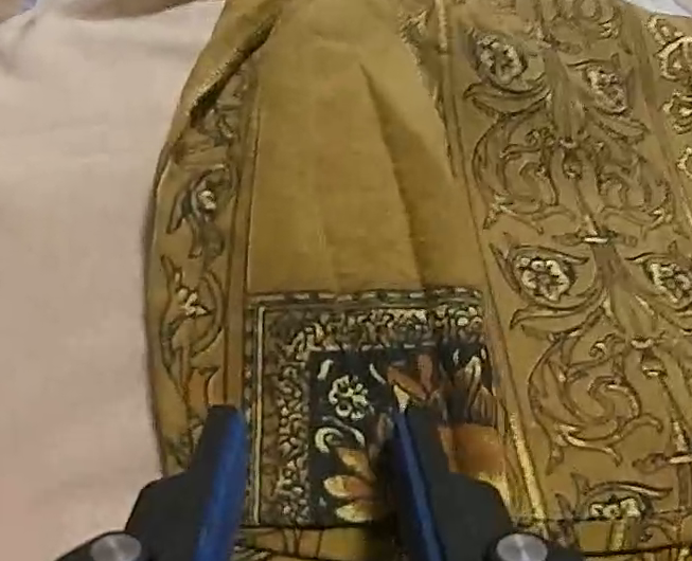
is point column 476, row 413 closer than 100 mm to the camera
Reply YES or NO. NO
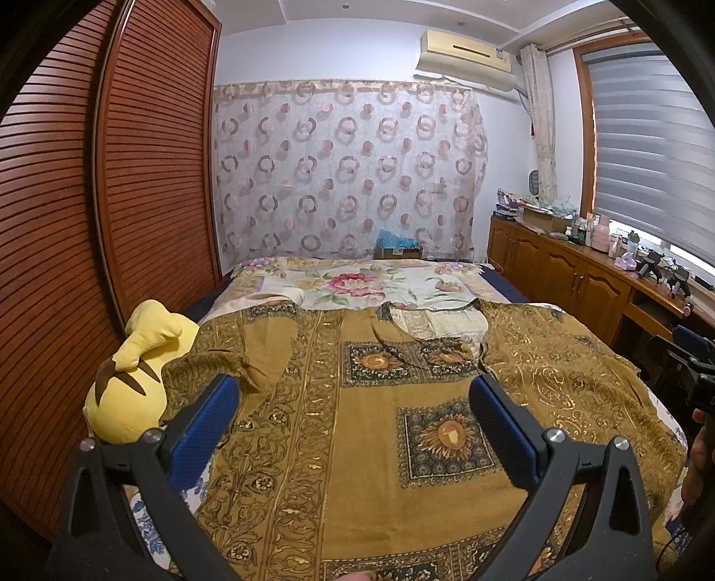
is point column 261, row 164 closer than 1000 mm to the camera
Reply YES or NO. NO
